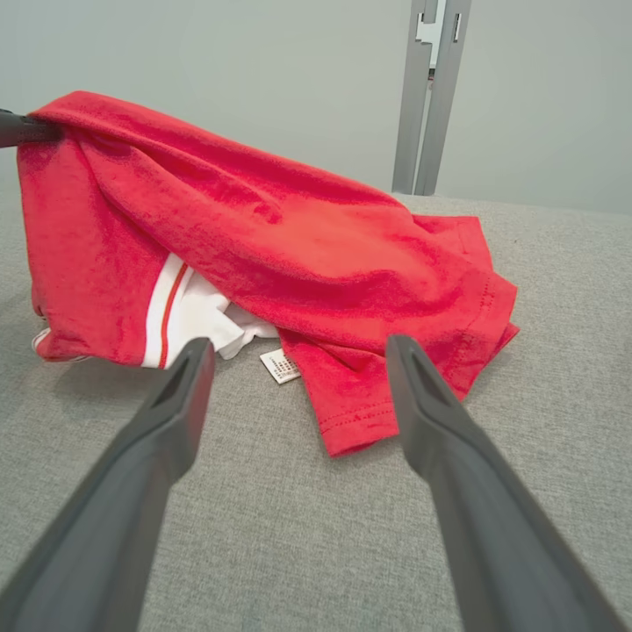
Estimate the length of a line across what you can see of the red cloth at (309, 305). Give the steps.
True size ≈ 27.2 cm
Edge pixels: (23, 210), (485, 364)
Size in the image = √((485 - 23)² + (364 - 210)²) = 487 px
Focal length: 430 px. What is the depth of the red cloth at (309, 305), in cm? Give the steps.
Depth = focal length · true size / size in the image = 430 · 27.2 / 487 = 24.0 cm
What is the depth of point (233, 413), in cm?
24.1
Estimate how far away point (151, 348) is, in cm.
24.5
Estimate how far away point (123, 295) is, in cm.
25.6
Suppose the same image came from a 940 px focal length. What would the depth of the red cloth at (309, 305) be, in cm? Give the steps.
Depth = focal length · true size / size in the image = 940 · 27.2 / 487 = 52.5 cm
